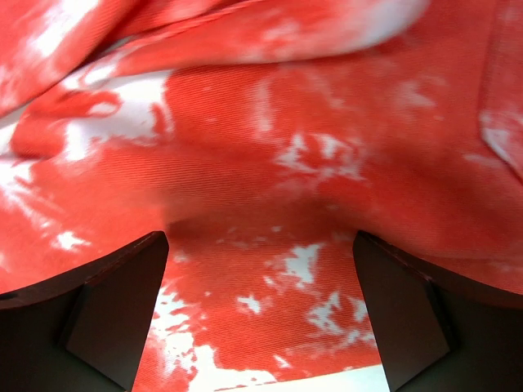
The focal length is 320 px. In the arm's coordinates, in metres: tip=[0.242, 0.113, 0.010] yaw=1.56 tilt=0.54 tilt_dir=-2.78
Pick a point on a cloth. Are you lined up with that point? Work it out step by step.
Cloth: pixel (257, 130)
Spot straight below the gripper: (260, 235)
Error right in the picture ≈ -0.003 m
Error up in the picture ≈ 0.049 m
Picture right, in the arm's axes = (cos(yaw), sin(yaw)) = (cos(1.56), sin(1.56)) = (0.011, 1.000)
Picture up, in the arm's axes = (-sin(yaw), cos(yaw)) = (-1.000, 0.011)
Move = error right × picture right + error up × picture up = -0.003 × (0.011, 1.000) + 0.049 × (-1.000, 0.011) = (-0.049, -0.002) m
New position = tip + move = (0.242, 0.113) + (-0.049, -0.002) = (0.193, 0.111) m
Length of the move = √((-0.049)² + (-0.002)²) = 0.049 m
Lined up (within 0.02 m)? 0.049 ≥ 0.02, so no
